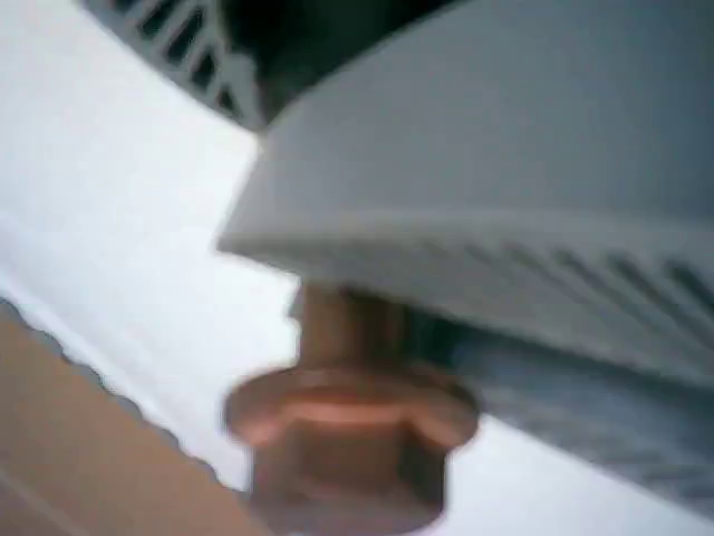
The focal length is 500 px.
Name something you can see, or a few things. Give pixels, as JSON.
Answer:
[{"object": "bolt", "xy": [351, 419]}]

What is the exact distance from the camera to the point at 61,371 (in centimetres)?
22.1

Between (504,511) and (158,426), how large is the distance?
6.39 inches

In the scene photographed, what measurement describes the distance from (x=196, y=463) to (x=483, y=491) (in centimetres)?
13.2

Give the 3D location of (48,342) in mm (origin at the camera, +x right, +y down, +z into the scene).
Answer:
(-145, 33, 228)

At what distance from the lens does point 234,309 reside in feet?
0.873

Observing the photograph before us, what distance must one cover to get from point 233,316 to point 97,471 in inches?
3.62

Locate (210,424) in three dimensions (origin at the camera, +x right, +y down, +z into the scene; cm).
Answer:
(-7.1, 7.0, 22.5)

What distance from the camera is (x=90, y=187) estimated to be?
27.1cm

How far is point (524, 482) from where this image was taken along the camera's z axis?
0.816ft

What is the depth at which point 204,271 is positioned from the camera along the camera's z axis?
27.6cm

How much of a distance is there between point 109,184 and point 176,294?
0.071 meters

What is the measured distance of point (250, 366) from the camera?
0.248 meters

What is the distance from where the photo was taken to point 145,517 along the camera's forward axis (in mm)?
196

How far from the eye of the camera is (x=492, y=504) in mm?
238
